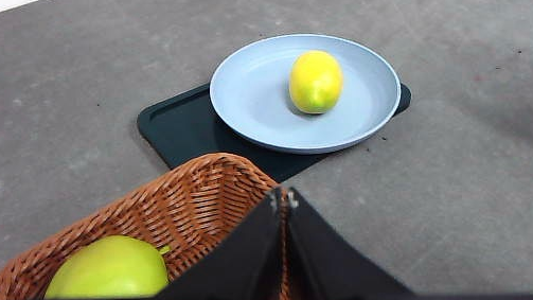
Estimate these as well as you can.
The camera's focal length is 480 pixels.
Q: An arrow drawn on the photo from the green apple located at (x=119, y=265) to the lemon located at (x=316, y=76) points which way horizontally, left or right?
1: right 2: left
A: 1
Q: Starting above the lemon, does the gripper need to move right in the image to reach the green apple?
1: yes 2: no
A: 2
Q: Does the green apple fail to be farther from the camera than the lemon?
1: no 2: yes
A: 2
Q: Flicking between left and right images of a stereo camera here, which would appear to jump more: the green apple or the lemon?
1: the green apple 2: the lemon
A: 1
